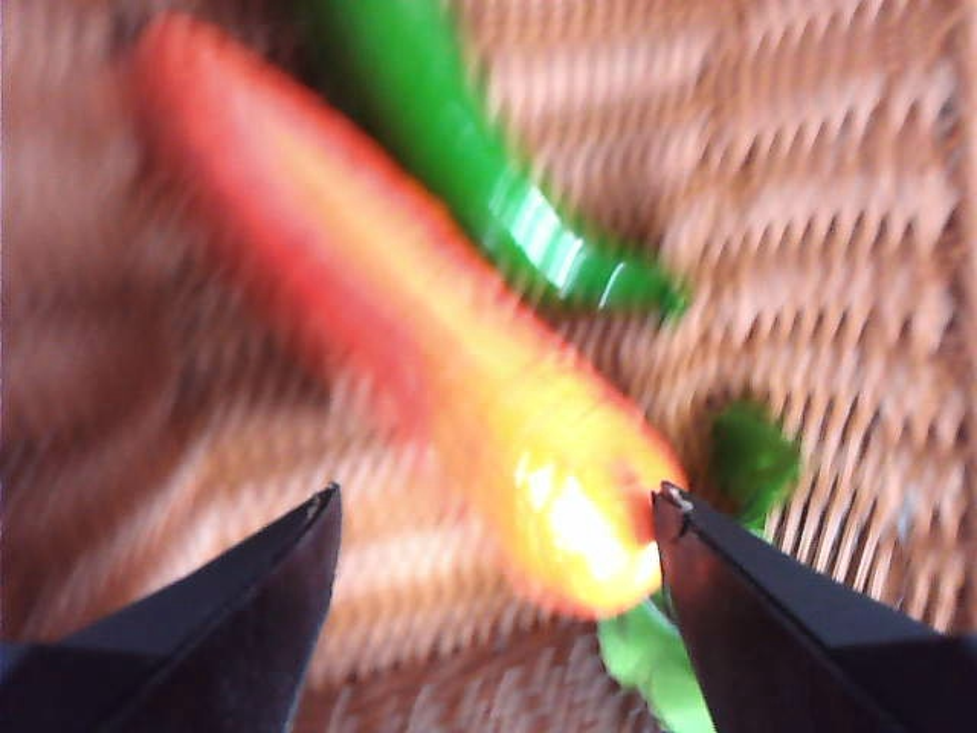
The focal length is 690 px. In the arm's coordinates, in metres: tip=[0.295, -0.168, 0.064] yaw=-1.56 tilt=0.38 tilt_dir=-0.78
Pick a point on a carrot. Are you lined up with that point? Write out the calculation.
Carrot: at (458, 368)
Going straight down, the gripper lands at: (446, 466)
Gap right in the image ≈ -0.005 m
Gap up in the image ≈ 0.028 m
Image right, in the arm's axes = (cos(yaw), sin(yaw)) = (cos(-1.56), sin(-1.56)) = (0.011, -1.000)
Image up, in the arm's axes = (-sin(yaw), cos(yaw)) = (1.000, 0.011)
Move = gap right × image right + gap up × image up = -0.005 × (0.011, -1.000) + 0.028 × (1.000, 0.011) = (0.028, 0.005) m
Target = tip + move = (0.295, -0.168) + (0.028, 0.005) = (0.323, -0.163) m
Length of the move = √(0.028² + 0.005²) = 0.028 m
Lined up (within 0.02 m)? 0.028 ≥ 0.02, so no
